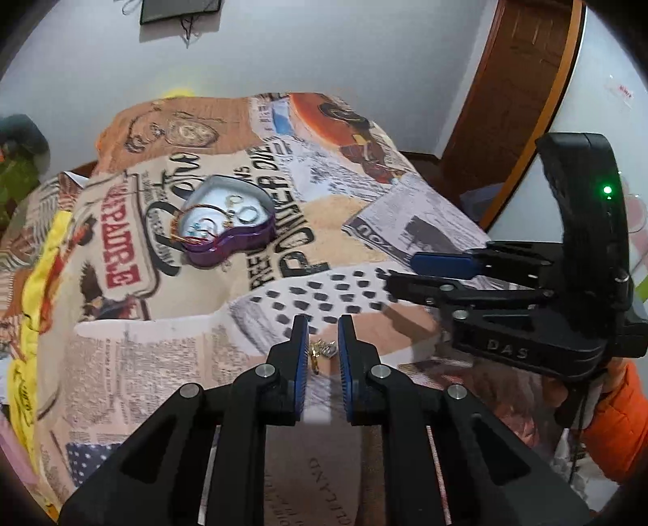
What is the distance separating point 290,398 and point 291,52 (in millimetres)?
1505

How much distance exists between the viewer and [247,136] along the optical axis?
51.2cm

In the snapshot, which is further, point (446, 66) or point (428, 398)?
point (446, 66)

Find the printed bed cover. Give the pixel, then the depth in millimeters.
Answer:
(405, 211), 346 millimeters

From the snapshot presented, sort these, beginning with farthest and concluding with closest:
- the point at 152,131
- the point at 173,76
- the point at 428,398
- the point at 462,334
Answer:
the point at 173,76 > the point at 152,131 > the point at 462,334 > the point at 428,398

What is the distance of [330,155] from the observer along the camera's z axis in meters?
0.46

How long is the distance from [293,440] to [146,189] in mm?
351

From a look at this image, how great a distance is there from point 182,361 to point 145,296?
7.8cm

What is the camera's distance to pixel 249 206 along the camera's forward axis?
0.25m

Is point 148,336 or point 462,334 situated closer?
point 462,334

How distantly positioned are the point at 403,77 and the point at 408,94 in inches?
5.92

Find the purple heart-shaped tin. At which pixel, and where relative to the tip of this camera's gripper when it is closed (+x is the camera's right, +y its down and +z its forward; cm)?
(227, 227), offset (-9.4, -6.7, 9.6)

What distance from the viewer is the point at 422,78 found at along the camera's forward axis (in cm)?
136.6

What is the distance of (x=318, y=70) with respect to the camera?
113.6 cm

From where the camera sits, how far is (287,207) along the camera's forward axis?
0.29 meters

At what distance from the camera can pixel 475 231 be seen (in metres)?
0.36

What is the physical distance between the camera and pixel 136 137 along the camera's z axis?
367 millimetres

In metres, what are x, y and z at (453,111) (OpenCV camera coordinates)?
(1.114, -1.299, 1.659)

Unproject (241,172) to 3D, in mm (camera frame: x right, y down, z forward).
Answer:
(-113, -120, 310)
